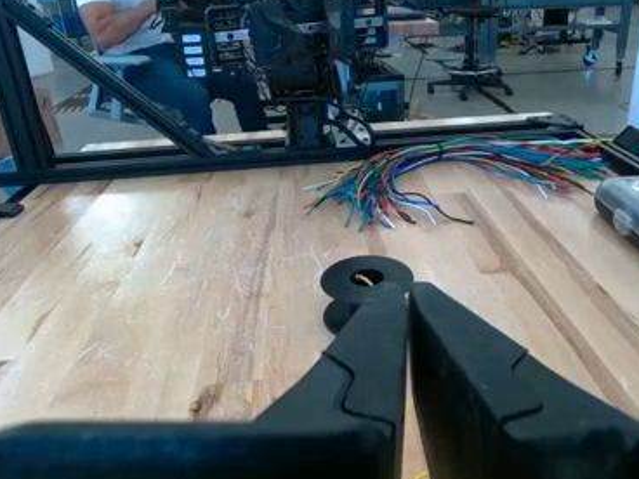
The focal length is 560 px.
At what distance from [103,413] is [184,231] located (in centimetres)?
25.8

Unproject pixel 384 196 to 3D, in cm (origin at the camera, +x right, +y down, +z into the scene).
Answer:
(7.3, -4.7, 62.0)

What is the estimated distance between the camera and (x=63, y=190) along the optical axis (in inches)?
28.52

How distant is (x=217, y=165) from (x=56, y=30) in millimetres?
253

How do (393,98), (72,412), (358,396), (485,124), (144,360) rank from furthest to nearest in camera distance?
(393,98)
(485,124)
(144,360)
(72,412)
(358,396)

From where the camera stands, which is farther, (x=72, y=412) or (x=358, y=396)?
(x=72, y=412)

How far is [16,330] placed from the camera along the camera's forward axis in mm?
448

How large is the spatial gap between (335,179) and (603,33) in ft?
15.501

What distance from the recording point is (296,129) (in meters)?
0.753

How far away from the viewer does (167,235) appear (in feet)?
1.924

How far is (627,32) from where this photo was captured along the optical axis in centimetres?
427.9

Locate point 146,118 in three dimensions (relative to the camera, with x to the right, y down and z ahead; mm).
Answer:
(-223, -157, 738)

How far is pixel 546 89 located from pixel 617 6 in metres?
1.024

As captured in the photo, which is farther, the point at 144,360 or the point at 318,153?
the point at 318,153

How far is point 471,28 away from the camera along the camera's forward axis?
12.641 feet

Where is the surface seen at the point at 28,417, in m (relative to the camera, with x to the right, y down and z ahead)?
(-0.178, 0.109, 0.359)

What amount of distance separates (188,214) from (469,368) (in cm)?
58.2

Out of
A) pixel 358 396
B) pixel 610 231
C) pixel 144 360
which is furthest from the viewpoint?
pixel 610 231

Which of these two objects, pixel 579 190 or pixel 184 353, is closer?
pixel 184 353

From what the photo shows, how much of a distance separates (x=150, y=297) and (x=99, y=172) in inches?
13.60

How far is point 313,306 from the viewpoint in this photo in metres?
0.445

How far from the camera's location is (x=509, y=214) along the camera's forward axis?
56.6cm

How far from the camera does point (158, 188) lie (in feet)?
2.323
